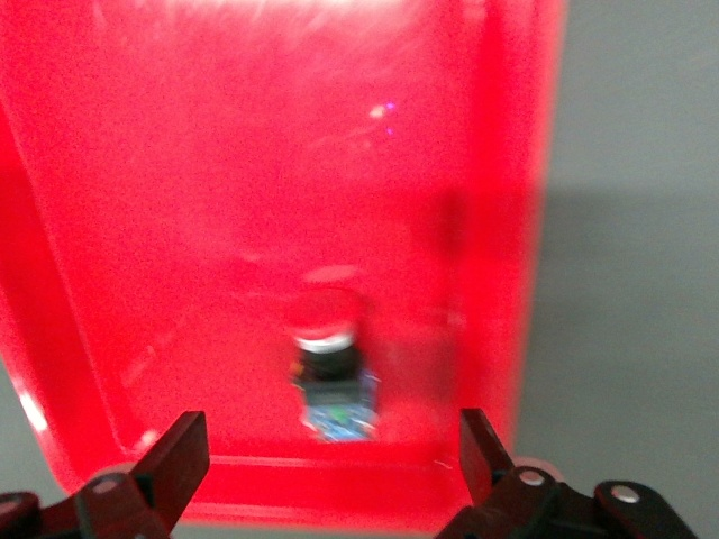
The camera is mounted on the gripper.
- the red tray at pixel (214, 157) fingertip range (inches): 5
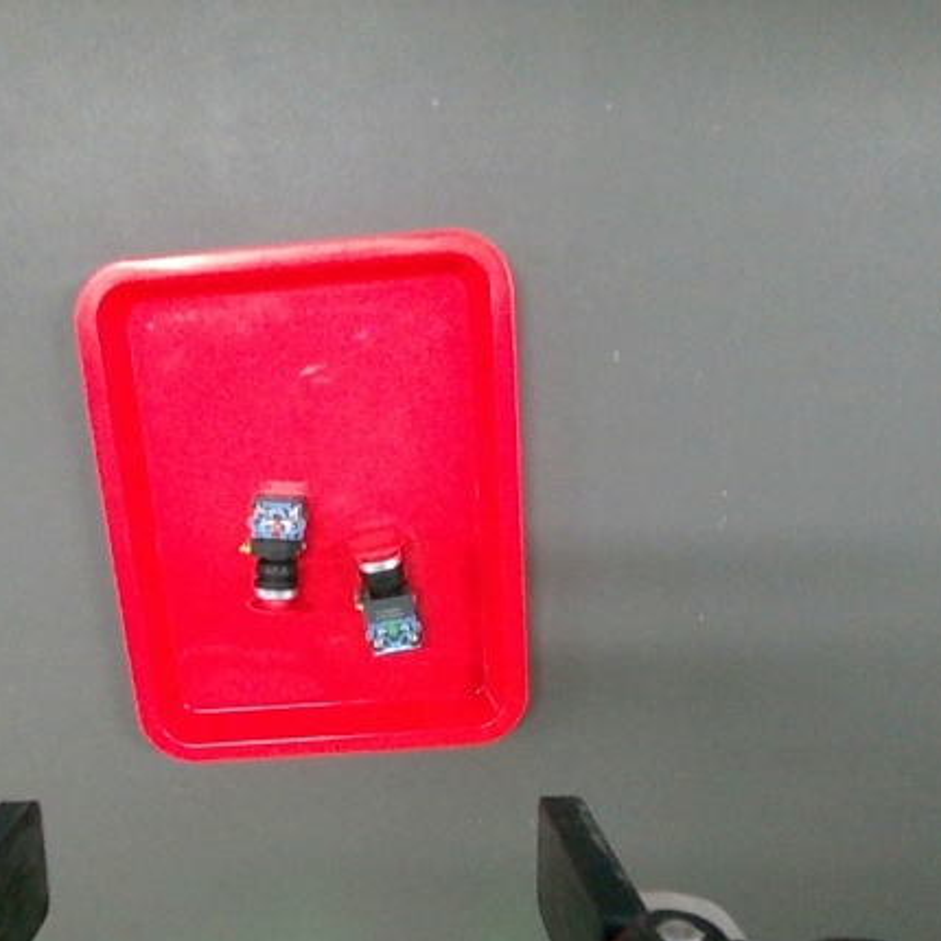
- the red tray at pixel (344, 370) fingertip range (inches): 16
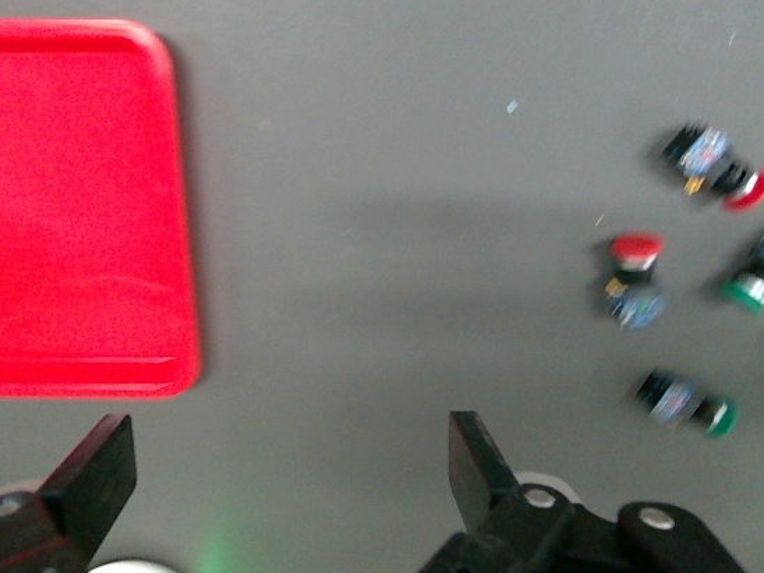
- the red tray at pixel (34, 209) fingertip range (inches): 16
